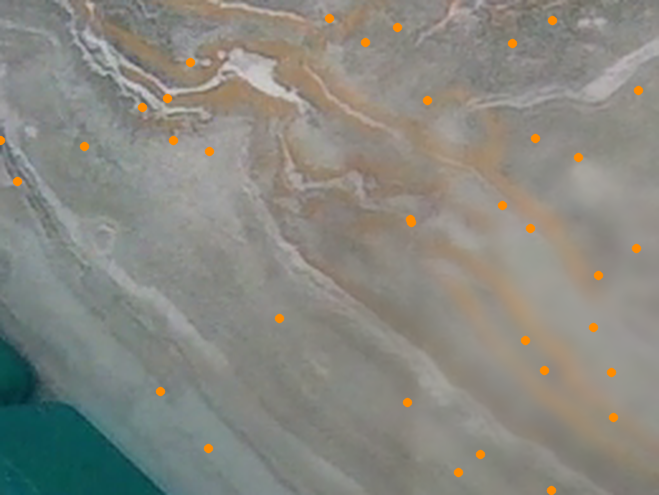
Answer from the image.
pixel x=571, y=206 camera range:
9.7 centimetres
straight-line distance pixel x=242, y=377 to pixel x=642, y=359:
4.5 centimetres
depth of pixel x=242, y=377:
11.2 centimetres
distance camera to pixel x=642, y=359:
9.3 centimetres
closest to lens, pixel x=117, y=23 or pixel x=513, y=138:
pixel x=513, y=138
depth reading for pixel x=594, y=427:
9.5 centimetres
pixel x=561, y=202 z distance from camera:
9.8 centimetres
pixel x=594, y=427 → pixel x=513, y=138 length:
3.0 centimetres
